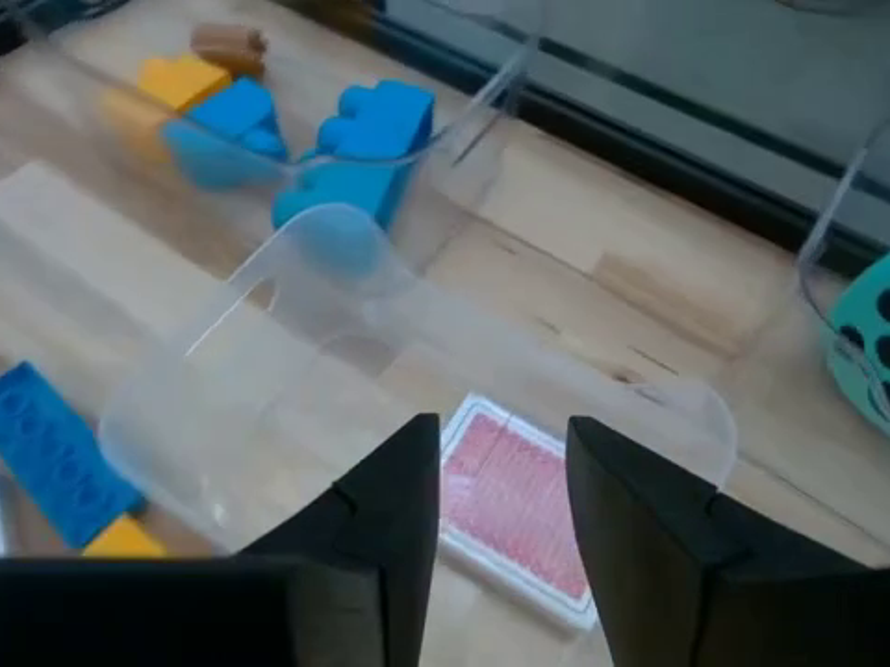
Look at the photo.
From the viewpoint of someone facing the lens, which side is the pink-backed card pack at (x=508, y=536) on when compared to the blue brick at (x=34, y=428), left or right? Left.
If someone pokes the left side of the pink-backed card pack from the camera's perspective, does it slide closer or farther with respect to the blue brick at (x=34, y=428)? Farther.
